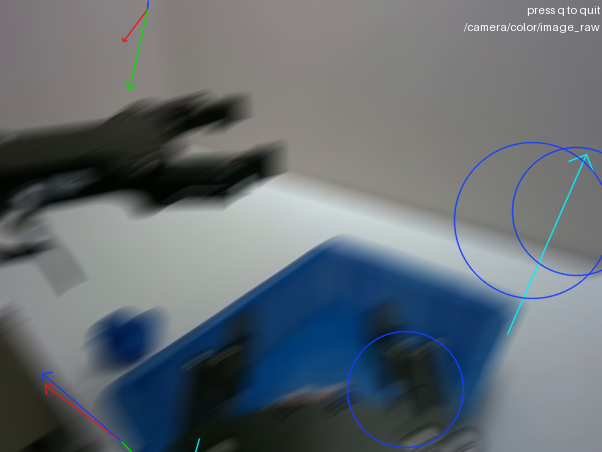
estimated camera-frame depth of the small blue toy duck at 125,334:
13.4 inches
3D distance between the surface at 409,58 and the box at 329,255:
12.9 inches
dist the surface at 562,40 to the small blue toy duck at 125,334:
21.7 inches
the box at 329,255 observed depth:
15.0 inches
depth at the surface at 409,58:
20.5 inches
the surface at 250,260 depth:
19.8 inches
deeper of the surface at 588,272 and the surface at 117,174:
The surface at 588,272
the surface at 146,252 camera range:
20.6 inches
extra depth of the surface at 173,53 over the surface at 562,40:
17.5 inches
